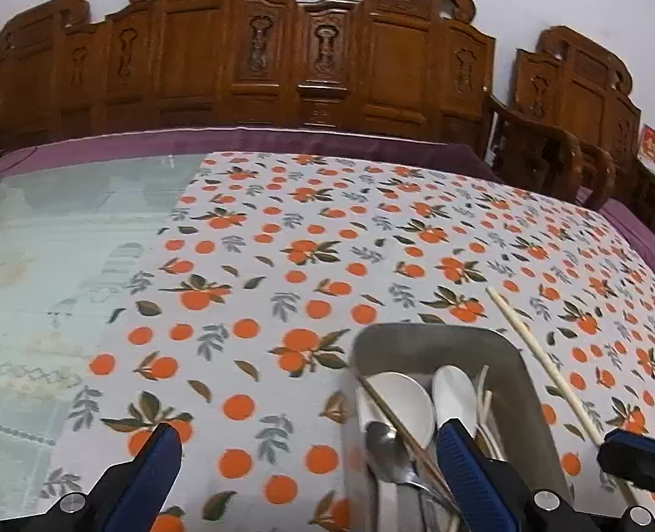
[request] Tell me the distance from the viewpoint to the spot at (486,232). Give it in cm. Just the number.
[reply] 48.2
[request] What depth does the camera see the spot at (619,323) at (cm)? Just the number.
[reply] 36.6
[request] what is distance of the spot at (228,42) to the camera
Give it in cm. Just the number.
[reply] 107.1
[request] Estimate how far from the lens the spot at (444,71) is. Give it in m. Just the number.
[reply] 1.132
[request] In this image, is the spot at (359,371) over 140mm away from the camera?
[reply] Yes.
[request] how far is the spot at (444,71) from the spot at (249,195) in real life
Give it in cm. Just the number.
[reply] 102.3
